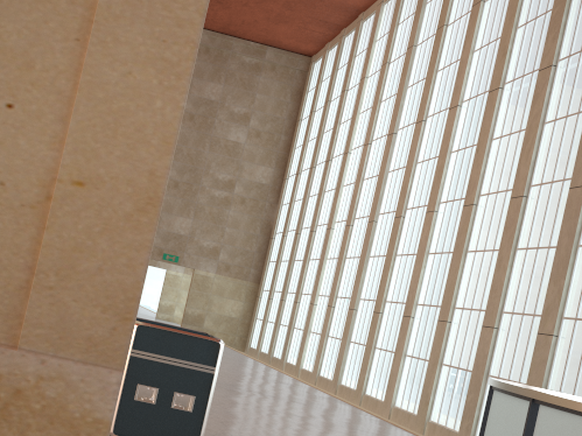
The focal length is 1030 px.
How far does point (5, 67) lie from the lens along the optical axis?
5144 mm

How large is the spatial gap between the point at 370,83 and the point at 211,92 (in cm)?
1565

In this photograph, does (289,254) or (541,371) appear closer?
(541,371)

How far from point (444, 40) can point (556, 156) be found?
1224cm

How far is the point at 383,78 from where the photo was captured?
1740 inches

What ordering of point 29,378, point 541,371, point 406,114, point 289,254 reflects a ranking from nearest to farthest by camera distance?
point 29,378, point 541,371, point 406,114, point 289,254

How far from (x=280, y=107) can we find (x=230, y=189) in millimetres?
5636

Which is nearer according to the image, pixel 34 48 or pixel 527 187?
pixel 34 48

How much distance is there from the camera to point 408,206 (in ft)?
121

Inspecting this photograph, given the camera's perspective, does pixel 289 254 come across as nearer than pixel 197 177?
Yes

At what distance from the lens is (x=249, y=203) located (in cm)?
6019

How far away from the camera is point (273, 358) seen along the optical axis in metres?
51.9

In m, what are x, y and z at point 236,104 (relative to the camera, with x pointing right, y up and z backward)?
(-3.21, 6.58, -60.34)

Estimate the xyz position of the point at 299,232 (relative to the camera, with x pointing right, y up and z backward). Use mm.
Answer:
(397, -761, -53087)

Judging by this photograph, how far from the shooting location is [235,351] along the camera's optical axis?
159 feet

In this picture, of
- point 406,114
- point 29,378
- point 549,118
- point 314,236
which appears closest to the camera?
point 29,378

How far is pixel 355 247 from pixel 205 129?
19.9 meters

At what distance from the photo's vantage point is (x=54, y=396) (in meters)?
5.08

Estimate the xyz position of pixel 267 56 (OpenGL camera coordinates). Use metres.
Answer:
(-1.40, 9.35, -60.67)

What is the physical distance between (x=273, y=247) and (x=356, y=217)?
1644 centimetres

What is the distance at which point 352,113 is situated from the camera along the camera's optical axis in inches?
1887

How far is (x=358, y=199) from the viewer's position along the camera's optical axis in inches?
1719

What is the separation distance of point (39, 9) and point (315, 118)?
51748 millimetres
